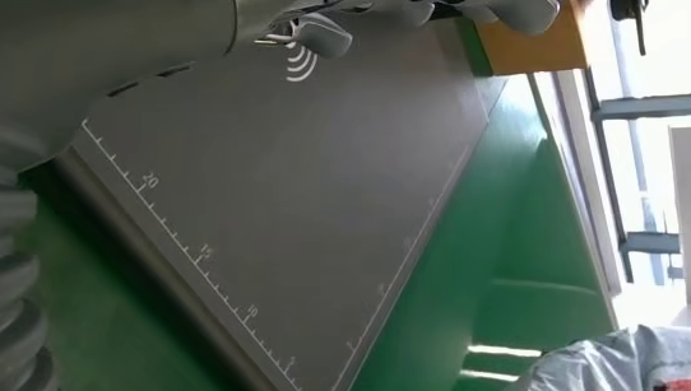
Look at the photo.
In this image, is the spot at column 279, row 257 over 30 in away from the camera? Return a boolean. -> false
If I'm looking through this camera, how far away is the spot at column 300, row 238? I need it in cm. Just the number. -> 34.1
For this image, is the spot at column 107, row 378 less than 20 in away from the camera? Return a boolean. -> true
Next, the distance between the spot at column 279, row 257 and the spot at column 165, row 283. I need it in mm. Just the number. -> 71
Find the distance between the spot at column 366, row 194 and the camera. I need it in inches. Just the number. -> 15.6
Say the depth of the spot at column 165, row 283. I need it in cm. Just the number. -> 27.3
